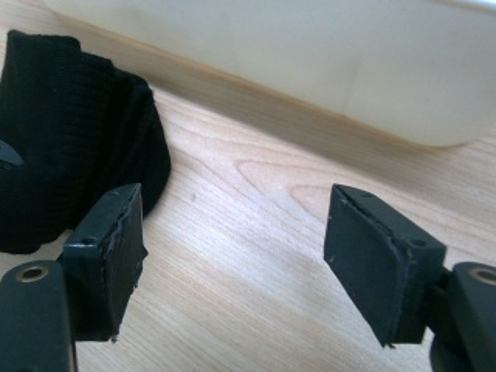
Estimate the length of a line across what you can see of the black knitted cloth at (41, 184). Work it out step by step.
Actual span ≈ 8.0 cm
Opposite edges: (1, 250), (114, 66)
Apparent span = √((114 − 1)² + (250 − 66)²) = 216 px
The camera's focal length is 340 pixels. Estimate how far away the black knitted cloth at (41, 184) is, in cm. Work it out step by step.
Distance from the camera = focal length × actual span / apparent span = 340 × 8.0 / 216 = 12.6 cm
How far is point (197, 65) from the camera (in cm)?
19.0
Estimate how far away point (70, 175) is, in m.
0.130
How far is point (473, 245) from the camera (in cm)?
13.1
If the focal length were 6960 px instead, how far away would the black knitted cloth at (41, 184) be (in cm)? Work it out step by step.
Distance from the camera = focal length × actual span / apparent span = 6960 × 8.0 / 216 = 257.8 cm
